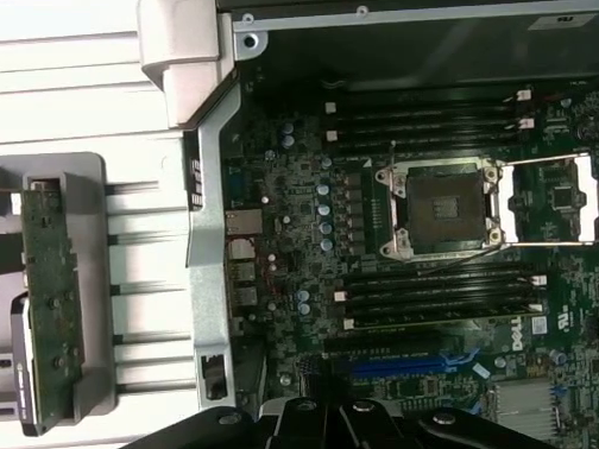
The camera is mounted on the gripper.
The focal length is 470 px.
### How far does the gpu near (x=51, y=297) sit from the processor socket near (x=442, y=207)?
about 28.2 centimeters

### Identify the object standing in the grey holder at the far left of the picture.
It is a green computer expansion card, which looks like a graphics card.

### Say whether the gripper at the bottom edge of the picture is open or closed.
The gripper appears to be closed, with its fingers together.

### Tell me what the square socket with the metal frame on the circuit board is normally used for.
It is normally used to hold a computer's processor and connect it to the motherboard.

